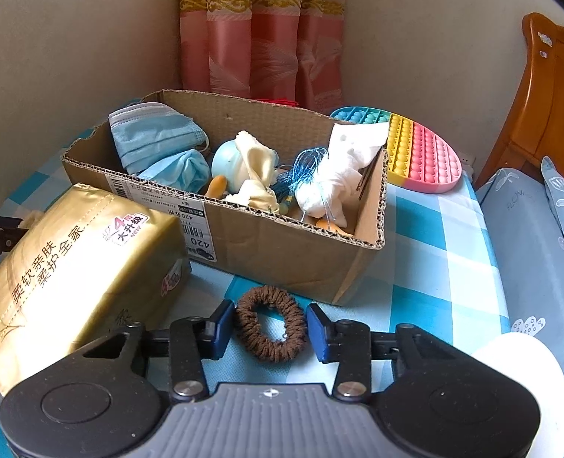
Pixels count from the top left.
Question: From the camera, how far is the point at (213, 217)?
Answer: 5.7 inches

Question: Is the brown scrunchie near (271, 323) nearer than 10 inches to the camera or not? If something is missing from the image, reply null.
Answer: yes

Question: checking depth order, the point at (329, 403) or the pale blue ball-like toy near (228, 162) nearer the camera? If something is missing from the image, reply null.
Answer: the point at (329, 403)

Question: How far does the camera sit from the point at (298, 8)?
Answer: 15.7 inches

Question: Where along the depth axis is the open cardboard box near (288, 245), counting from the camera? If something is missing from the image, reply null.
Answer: 5.6 inches

